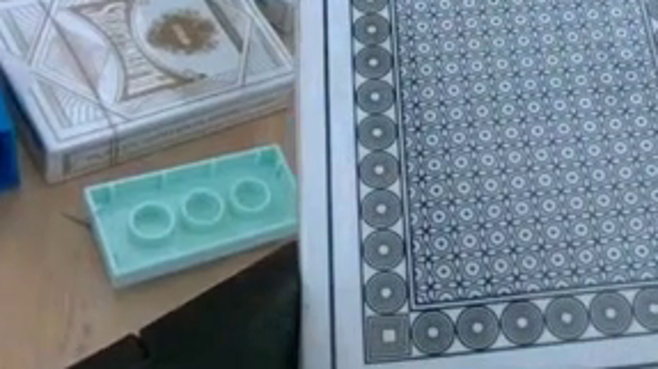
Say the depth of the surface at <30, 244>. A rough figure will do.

10 in

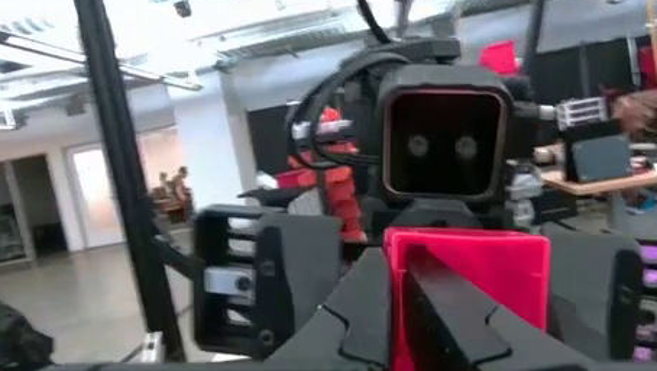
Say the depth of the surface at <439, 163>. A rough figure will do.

7 in

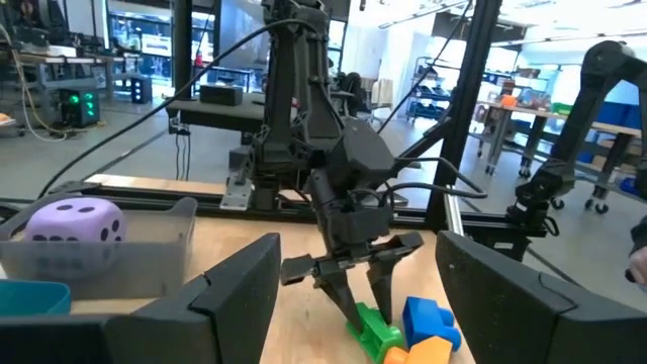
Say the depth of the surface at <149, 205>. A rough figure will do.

23 in

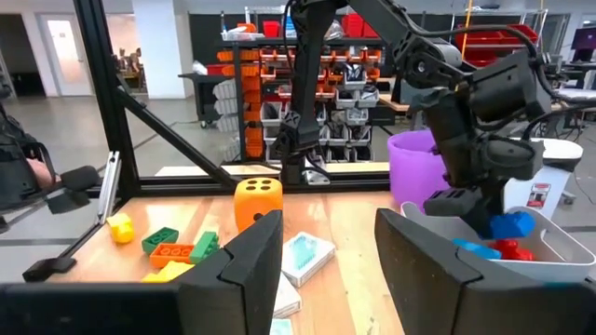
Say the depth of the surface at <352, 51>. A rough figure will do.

82 in

